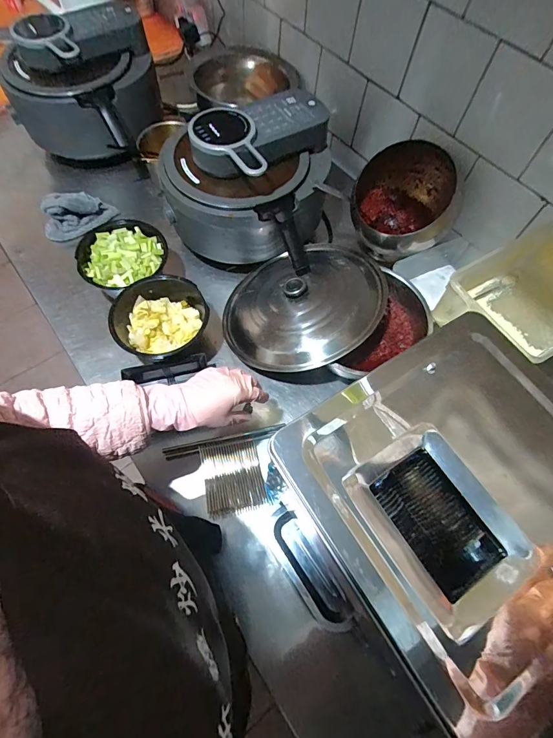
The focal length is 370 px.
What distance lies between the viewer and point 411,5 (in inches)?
25.70

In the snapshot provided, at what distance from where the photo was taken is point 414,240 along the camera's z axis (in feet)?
2.367

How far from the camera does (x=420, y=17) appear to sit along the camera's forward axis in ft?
2.135

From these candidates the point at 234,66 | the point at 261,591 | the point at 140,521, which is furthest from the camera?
the point at 234,66

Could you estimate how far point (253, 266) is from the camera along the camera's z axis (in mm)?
795

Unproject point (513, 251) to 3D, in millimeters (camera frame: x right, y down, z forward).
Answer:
(423, -210, 652)

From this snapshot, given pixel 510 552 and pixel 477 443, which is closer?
pixel 510 552

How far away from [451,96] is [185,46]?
0.783 m

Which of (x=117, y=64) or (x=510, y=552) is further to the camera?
(x=117, y=64)

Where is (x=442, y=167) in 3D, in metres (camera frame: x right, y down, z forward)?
(0.350, -0.425, 0.769)

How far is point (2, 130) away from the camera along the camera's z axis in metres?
0.883

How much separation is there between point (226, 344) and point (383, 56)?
0.679 metres

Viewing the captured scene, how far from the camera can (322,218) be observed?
32.07 inches

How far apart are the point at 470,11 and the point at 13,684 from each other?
922 mm

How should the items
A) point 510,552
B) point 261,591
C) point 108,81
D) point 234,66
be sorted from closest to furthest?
point 510,552
point 261,591
point 108,81
point 234,66

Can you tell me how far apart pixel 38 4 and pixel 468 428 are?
4.634 ft

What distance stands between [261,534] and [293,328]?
34.9 cm

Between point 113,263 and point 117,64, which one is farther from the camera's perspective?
point 117,64

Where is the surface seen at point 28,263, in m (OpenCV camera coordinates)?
(-0.546, -0.231, 0.804)

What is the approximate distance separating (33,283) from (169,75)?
2.527 ft

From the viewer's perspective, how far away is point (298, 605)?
0.541m

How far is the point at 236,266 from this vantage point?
2.618 ft

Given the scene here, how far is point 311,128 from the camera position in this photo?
67.3cm
